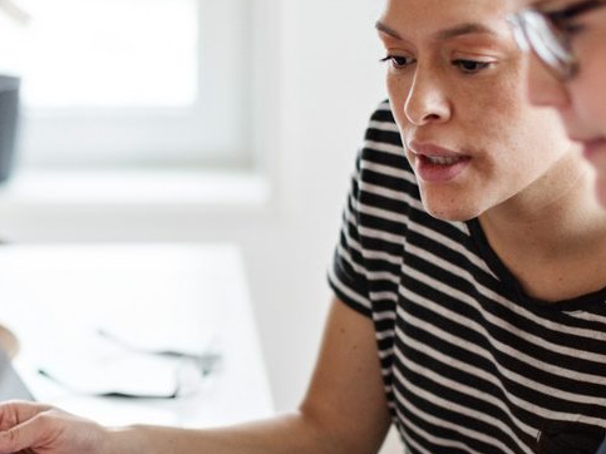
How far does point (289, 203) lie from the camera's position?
2740 mm

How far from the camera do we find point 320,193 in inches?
108

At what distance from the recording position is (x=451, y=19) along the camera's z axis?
126 centimetres

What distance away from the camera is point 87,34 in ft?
9.69

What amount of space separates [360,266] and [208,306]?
19.2 inches

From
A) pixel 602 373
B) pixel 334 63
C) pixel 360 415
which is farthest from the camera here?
pixel 334 63

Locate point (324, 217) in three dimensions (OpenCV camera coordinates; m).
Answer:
(0.04, -0.02, 2.75)

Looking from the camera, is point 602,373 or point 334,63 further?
point 334,63

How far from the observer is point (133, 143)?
2.99 metres

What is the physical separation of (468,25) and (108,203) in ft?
5.13

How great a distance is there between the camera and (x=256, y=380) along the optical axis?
173 cm

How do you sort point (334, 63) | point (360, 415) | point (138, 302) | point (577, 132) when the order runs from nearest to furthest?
point (577, 132) < point (360, 415) < point (138, 302) < point (334, 63)

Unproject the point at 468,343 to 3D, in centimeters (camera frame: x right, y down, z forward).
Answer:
(16, 11, 146)

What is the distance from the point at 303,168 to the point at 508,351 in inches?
53.0

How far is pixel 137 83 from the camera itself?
118 inches

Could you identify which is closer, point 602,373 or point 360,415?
point 602,373

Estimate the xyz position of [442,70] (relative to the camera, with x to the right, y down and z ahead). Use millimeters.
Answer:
(116, -131, 1282)

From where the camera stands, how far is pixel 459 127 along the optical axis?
1.27 metres

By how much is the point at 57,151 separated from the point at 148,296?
38.3 inches

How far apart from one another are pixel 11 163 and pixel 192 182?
348 mm

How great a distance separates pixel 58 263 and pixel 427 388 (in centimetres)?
86

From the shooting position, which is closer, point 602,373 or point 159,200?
point 602,373

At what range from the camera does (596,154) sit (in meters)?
0.89
